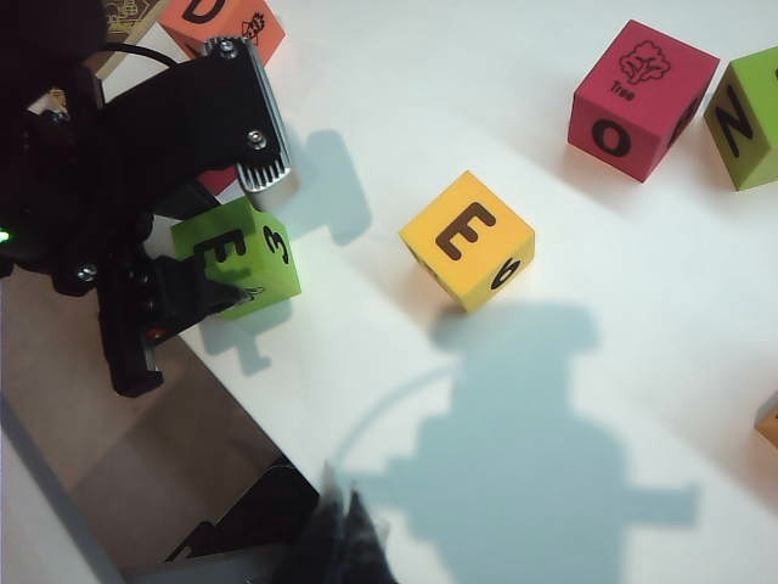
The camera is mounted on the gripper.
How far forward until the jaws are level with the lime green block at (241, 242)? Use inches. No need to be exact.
8 inches

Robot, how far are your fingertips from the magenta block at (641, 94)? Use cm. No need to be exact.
26 centimeters

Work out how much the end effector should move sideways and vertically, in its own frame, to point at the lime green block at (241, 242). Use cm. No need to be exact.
Left by 8 centimeters, down by 6 centimeters

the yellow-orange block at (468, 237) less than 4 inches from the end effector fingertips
No

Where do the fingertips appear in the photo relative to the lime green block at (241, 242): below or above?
Below

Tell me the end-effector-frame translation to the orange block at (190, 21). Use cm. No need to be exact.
Left by 13 centimeters, up by 4 centimeters, forward by 33 centimeters

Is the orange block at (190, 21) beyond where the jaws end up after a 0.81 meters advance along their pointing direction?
No

